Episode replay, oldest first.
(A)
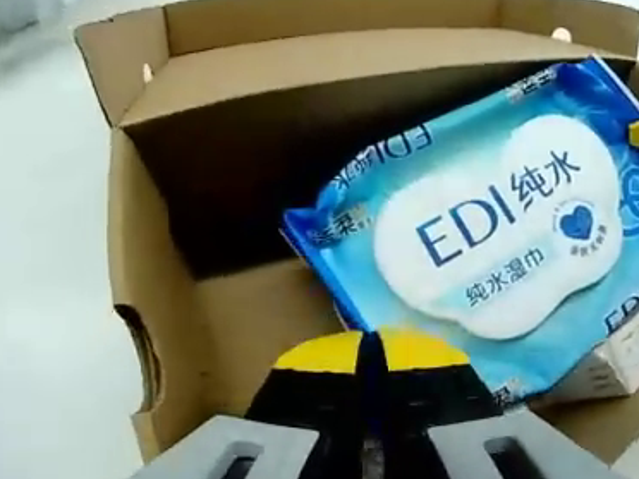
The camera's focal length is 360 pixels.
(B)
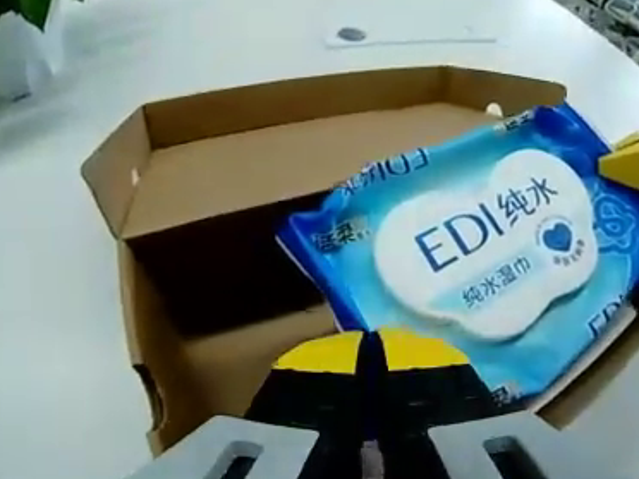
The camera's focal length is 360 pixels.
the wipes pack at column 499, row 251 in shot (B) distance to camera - 136 millimetres.
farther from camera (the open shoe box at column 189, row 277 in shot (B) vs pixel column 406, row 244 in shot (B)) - The open shoe box at column 189, row 277 in shot (B).
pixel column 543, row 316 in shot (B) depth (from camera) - 126 millimetres.
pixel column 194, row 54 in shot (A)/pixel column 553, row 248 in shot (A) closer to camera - Pixel column 553, row 248 in shot (A).
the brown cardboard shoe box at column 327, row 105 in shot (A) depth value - 127 millimetres.
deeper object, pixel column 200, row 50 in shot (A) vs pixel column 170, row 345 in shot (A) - Pixel column 200, row 50 in shot (A).
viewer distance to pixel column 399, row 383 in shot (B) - 83 millimetres.
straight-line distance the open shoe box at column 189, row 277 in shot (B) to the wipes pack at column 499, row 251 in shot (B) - 157 millimetres.
